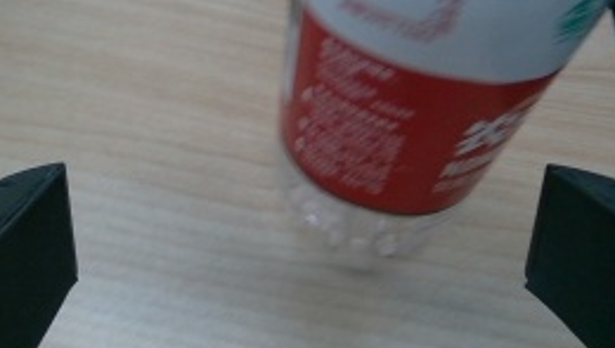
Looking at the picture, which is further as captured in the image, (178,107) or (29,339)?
(178,107)

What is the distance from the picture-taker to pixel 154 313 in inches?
6.30

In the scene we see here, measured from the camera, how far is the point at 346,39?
0.102 metres

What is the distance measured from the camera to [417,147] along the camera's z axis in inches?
4.66

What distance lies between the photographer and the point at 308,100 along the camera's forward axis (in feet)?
0.407

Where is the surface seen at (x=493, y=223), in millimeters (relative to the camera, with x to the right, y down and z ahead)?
(64, 17, 188)

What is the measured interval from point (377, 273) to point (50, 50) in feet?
0.546

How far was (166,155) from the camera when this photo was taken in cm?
19.1

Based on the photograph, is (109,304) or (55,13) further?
(55,13)

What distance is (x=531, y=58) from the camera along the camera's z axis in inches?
3.88

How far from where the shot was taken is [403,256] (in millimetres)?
178

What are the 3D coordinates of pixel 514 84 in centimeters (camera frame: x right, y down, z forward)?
(4.0, -1.8, 10.4)

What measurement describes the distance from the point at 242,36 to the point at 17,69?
0.099 metres

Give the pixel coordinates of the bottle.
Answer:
(426, 93)

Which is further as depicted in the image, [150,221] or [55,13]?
[55,13]

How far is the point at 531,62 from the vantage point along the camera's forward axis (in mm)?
100

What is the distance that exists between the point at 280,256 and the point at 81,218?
7.1 centimetres

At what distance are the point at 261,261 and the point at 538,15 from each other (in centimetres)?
11.4
